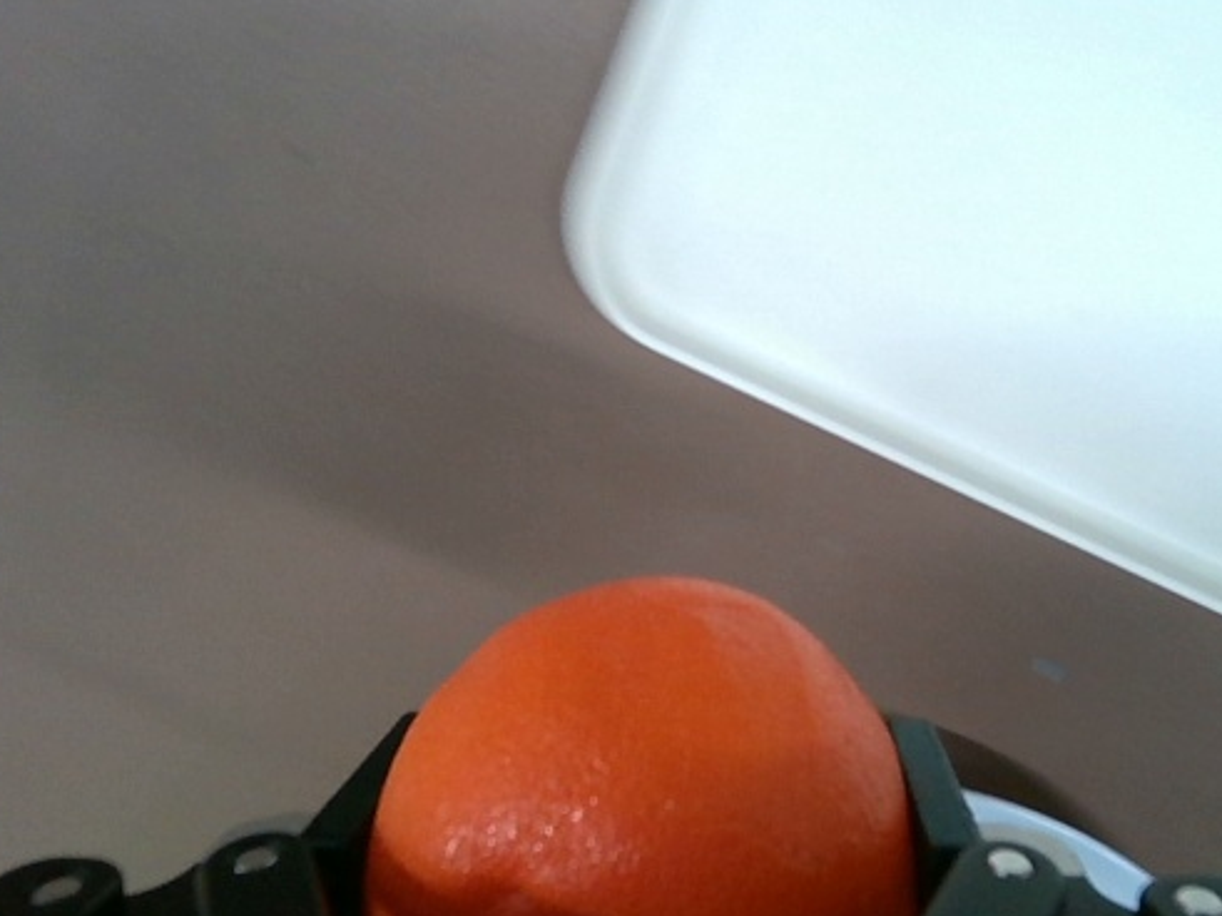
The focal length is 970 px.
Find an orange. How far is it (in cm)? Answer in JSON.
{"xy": [645, 810], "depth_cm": 10.5}
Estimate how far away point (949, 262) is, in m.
0.253
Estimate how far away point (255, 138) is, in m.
0.275
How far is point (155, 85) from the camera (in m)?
0.276
